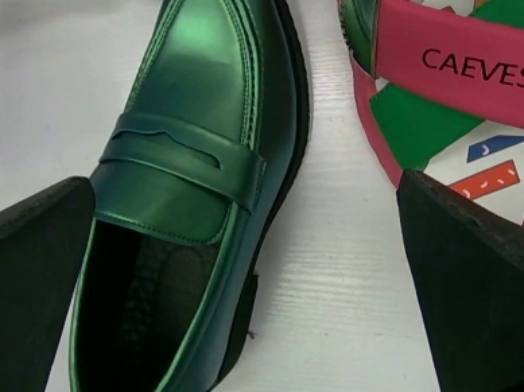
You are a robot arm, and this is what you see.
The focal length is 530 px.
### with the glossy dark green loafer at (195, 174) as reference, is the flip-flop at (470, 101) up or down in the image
Up.

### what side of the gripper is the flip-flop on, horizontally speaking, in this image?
Right.

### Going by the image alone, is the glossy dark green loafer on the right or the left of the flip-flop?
Left.

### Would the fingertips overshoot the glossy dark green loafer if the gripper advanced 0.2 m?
Yes.

